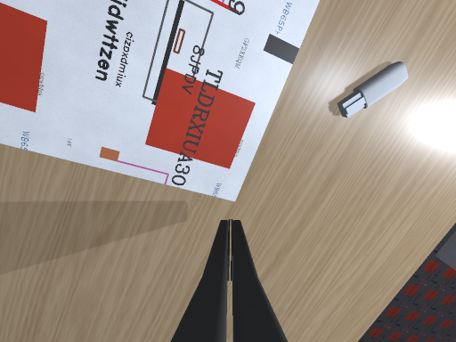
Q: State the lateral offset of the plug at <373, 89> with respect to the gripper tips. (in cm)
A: Roughly 10.0cm right.
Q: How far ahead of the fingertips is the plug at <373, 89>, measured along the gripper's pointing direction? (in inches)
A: The plug at <373, 89>: 1.6in.
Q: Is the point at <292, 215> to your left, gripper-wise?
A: no
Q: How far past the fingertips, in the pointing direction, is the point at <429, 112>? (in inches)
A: 2.7in forward.
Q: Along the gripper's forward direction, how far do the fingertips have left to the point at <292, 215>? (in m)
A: 0.050m forward.
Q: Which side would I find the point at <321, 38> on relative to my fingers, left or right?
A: Pretty sure it's right.
